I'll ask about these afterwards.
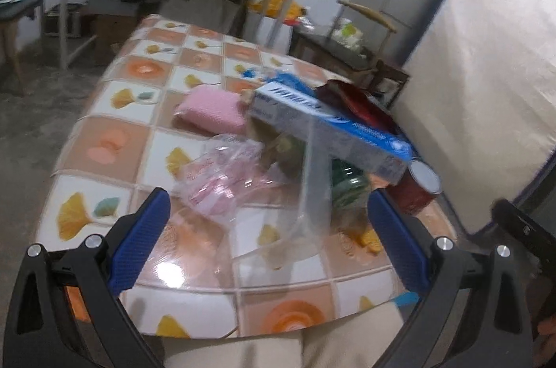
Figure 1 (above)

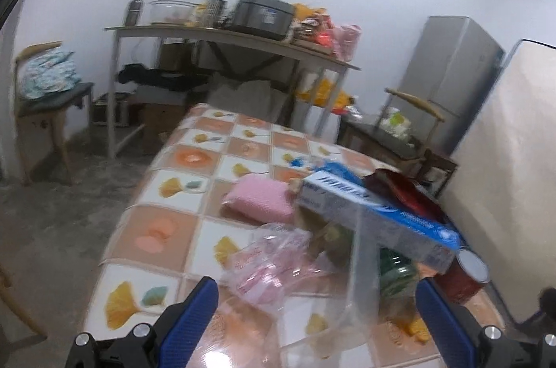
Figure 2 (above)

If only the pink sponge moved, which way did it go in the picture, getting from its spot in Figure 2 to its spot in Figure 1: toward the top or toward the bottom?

toward the top

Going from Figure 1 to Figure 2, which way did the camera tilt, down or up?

up

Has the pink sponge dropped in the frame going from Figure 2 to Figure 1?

no

